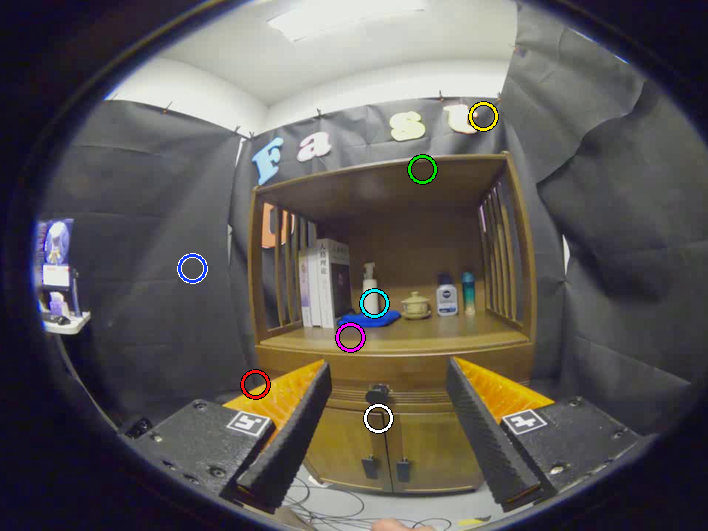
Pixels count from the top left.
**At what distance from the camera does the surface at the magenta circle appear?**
about 50.7 cm

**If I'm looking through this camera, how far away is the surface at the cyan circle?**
about 70.2 cm

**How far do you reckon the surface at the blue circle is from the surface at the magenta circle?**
about 106.4 cm

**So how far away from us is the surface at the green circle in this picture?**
about 43.4 cm

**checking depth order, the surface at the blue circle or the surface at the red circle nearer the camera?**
the surface at the blue circle

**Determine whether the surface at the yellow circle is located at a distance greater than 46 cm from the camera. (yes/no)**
yes

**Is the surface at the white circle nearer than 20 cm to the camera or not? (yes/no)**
no

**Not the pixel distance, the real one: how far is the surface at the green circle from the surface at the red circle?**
about 157.7 cm

